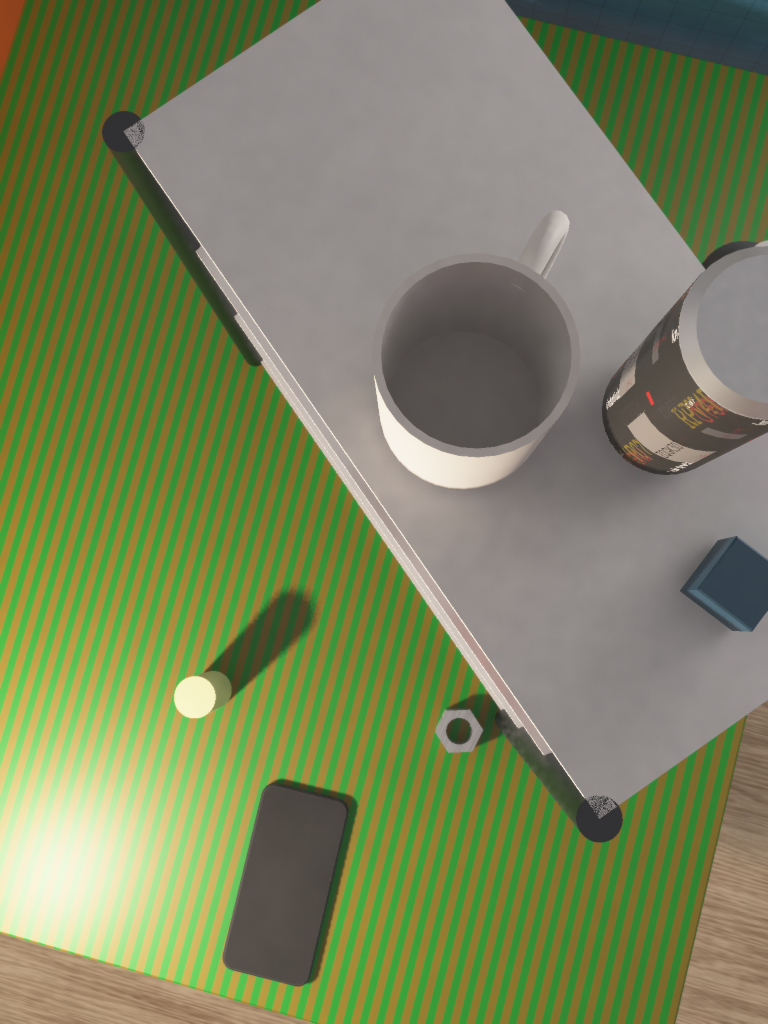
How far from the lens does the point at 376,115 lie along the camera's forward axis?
45.8 cm

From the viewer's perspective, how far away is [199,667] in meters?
0.83

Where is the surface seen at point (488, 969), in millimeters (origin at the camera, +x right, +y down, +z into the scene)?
(81, 353, 808)

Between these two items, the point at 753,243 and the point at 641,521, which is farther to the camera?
the point at 753,243

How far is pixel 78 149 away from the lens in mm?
879

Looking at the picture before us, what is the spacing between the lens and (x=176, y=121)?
18.09 inches

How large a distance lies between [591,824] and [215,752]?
1.514 ft

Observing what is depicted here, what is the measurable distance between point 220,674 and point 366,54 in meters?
0.51

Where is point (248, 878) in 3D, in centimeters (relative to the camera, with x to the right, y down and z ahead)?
(-10.5, 28.4, 81.0)

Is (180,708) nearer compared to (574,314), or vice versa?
(574,314)

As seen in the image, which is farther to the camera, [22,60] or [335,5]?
[22,60]

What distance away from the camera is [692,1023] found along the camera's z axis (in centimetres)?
158.9

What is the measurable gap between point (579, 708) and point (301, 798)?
1.426 ft

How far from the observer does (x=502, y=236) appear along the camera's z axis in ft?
1.48

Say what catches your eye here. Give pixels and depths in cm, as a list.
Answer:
- cylinder [202,694]: 76.3 cm
- phone [285,884]: 80.9 cm

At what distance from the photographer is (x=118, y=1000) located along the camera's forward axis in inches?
63.46

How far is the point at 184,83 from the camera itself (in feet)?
2.89

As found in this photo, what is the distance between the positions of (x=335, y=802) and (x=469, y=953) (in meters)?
0.15
